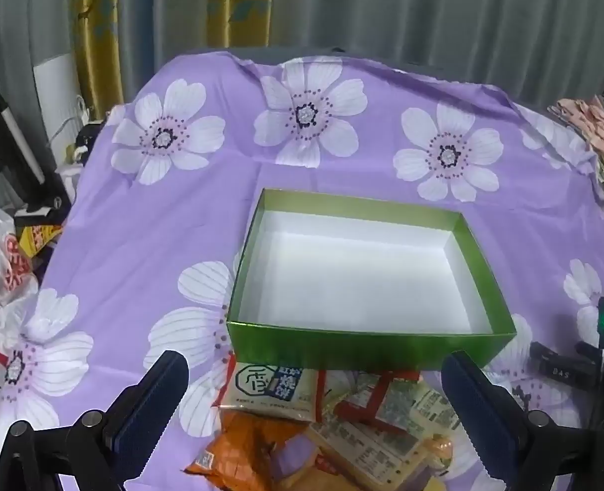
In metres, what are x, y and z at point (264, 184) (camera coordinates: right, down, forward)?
(-0.063, -0.102, 0.503)

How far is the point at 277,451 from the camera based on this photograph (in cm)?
21.5

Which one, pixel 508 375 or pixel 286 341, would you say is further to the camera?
pixel 508 375

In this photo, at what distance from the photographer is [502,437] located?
0.055 m

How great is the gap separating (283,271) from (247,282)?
6.5 centimetres

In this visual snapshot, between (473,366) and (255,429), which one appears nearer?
(473,366)

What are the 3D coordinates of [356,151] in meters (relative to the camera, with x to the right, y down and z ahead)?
(0.106, -0.186, 0.581)

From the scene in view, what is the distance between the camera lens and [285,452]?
220 millimetres

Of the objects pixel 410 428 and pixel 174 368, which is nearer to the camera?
pixel 174 368

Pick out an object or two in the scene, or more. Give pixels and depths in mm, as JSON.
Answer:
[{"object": "purple flowered cloth", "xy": [159, 233], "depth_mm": 400}, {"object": "green box", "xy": [369, 348], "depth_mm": 246}, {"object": "orange bag", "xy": [239, 462], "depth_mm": 174}]

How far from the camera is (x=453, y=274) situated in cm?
38.2

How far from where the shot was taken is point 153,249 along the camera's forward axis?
0.379 m

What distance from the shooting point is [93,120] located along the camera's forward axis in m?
0.877

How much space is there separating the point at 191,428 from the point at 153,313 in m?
0.140

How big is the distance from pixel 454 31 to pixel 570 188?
0.659 meters

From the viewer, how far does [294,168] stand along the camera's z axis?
1.801 feet

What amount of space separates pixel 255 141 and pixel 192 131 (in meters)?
0.131

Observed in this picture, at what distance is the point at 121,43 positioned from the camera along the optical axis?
2.335ft
